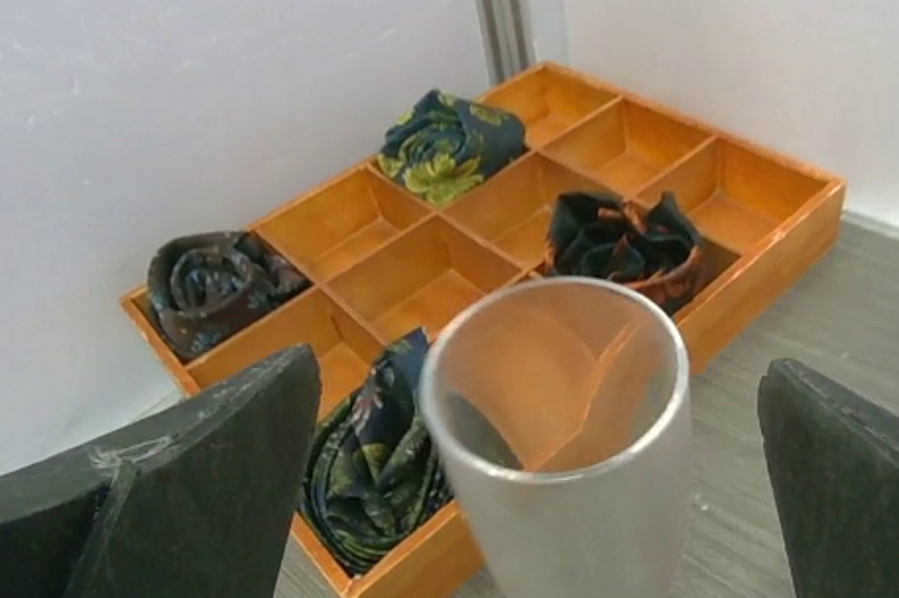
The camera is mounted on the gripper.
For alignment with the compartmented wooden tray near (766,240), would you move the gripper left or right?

Right.

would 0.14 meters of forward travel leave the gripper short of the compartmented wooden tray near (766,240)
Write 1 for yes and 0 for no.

1

